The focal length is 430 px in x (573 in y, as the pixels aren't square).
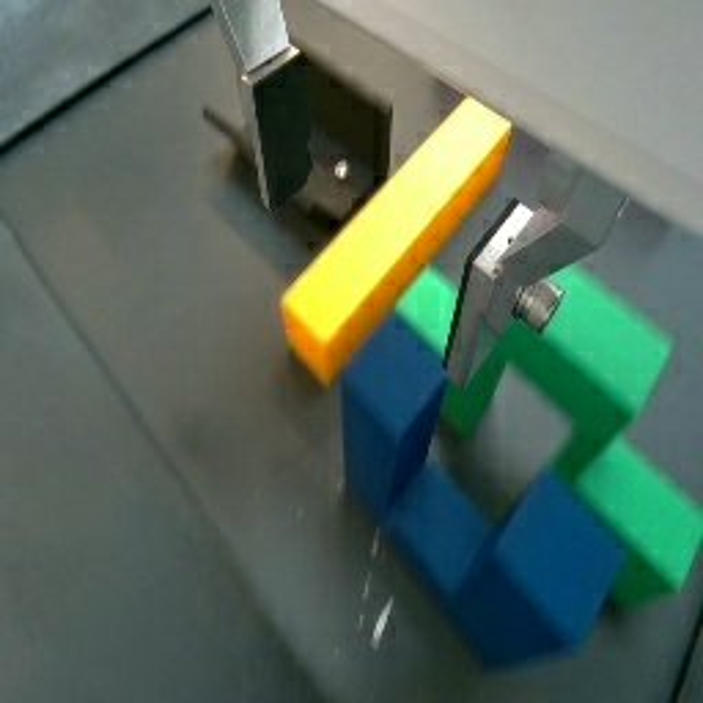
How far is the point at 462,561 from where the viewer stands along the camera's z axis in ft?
0.645

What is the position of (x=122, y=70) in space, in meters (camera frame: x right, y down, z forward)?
(-0.220, -0.210, 0.422)

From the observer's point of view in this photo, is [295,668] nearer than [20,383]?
Yes

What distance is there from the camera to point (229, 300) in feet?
0.996

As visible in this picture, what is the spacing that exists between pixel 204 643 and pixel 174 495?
0.221 feet

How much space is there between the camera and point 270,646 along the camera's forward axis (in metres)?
0.201

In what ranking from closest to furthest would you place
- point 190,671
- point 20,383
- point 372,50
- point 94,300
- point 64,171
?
1. point 190,671
2. point 20,383
3. point 94,300
4. point 64,171
5. point 372,50

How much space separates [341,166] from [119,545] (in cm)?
24.6

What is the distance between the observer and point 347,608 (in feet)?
0.728

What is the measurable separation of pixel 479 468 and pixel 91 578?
7.88 inches

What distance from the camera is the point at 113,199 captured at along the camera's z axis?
0.349 m

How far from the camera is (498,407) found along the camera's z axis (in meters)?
0.265

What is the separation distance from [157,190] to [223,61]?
5.55 inches

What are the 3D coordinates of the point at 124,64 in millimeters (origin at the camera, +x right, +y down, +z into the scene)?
(-219, -216, 425)

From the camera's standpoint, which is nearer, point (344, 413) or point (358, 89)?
point (344, 413)

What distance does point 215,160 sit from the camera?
0.364m

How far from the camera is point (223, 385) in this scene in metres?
0.276

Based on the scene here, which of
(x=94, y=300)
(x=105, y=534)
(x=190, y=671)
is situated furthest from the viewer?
(x=94, y=300)

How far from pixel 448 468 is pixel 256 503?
0.112m

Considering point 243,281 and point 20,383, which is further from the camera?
point 243,281

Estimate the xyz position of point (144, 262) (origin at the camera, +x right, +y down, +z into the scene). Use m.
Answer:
(-0.150, -0.050, 0.320)

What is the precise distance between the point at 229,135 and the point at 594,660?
34.0 cm

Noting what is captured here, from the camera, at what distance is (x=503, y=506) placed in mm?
241
